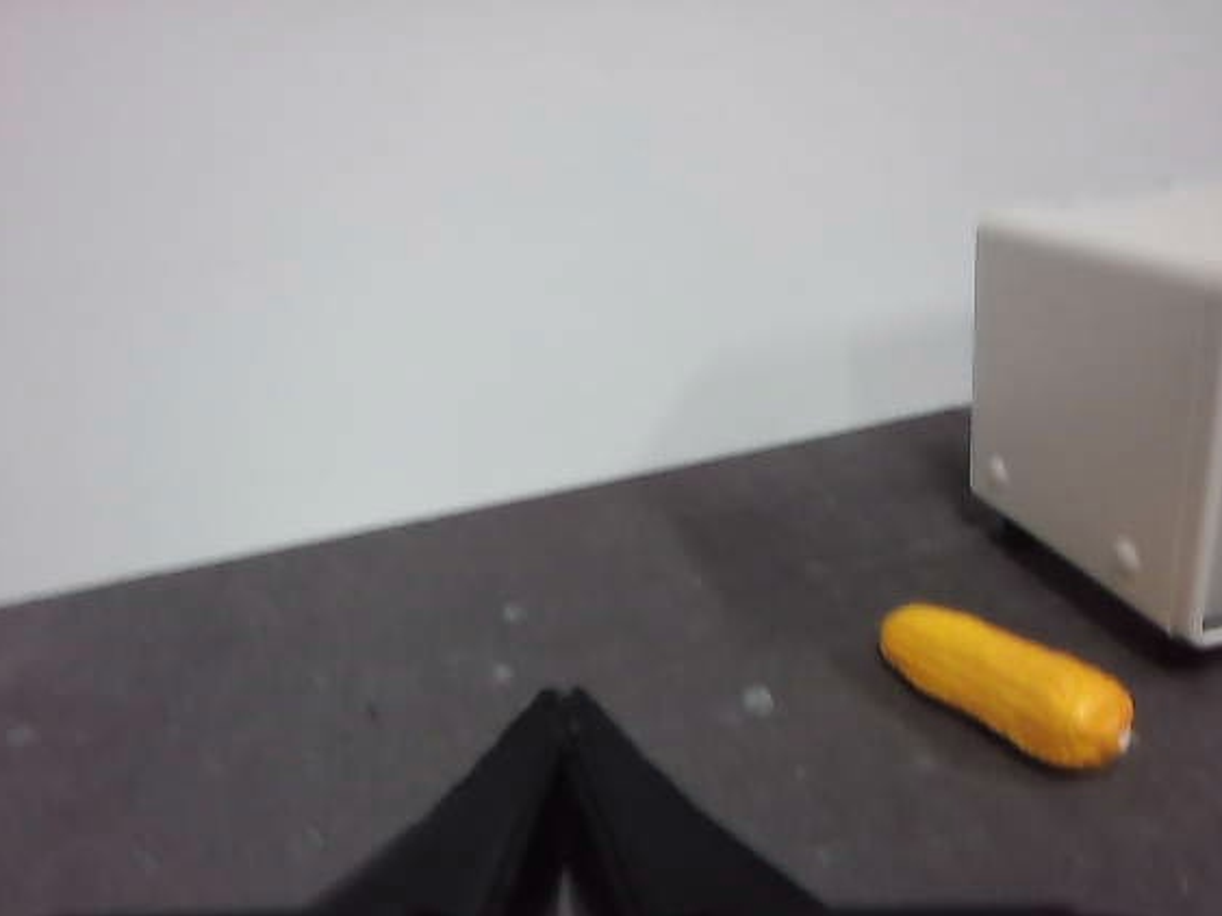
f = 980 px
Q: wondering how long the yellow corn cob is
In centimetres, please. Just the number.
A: 12.8
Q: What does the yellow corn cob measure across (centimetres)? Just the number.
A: 4.4
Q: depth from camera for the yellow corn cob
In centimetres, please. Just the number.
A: 43.9
